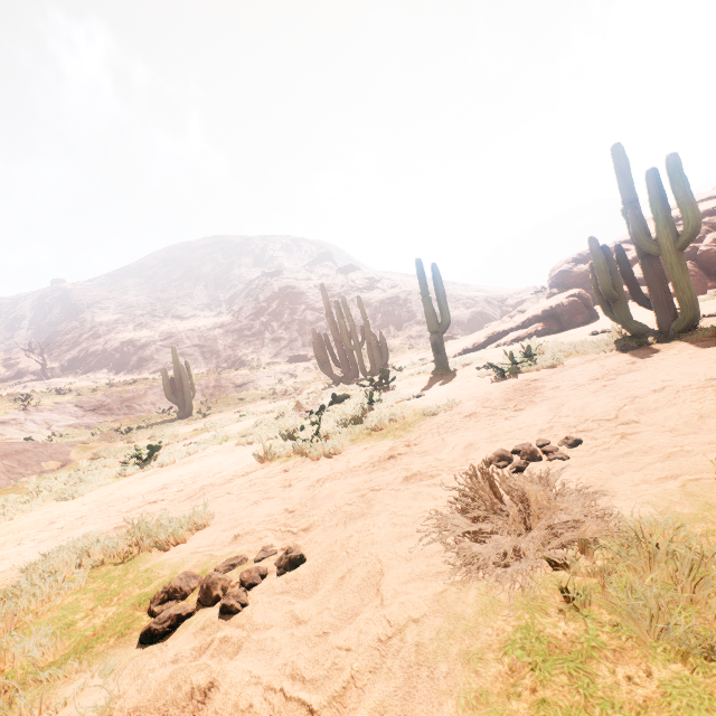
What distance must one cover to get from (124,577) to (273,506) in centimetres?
115

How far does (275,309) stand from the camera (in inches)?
2266

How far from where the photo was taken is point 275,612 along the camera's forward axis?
170cm

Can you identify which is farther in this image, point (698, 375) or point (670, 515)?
point (698, 375)

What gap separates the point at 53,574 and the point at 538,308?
56.7ft

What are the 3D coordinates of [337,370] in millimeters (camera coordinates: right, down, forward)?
(-1805, 1122, 31219)

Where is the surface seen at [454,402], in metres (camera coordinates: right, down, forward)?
(1.59, 0.72, 5.87)

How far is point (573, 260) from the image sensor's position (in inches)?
790

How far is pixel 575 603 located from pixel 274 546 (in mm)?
1738

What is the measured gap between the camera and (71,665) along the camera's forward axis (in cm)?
172

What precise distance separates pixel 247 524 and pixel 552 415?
318 centimetres

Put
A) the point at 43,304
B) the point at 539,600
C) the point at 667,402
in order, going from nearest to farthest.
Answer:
the point at 539,600, the point at 667,402, the point at 43,304

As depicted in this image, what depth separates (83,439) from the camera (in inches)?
666

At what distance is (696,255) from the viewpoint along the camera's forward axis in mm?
14469

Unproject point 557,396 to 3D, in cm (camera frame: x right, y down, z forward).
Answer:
(253, 49, 453)

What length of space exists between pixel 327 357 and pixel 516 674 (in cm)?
1817

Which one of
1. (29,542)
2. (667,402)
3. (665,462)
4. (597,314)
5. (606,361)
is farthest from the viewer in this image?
(597,314)

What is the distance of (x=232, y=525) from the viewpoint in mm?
3008

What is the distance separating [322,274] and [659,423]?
68.7 m

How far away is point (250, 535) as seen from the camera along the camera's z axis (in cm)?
269

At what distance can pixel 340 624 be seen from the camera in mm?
1541

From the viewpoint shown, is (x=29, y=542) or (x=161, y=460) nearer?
(x=29, y=542)

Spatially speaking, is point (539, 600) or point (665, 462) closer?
point (539, 600)
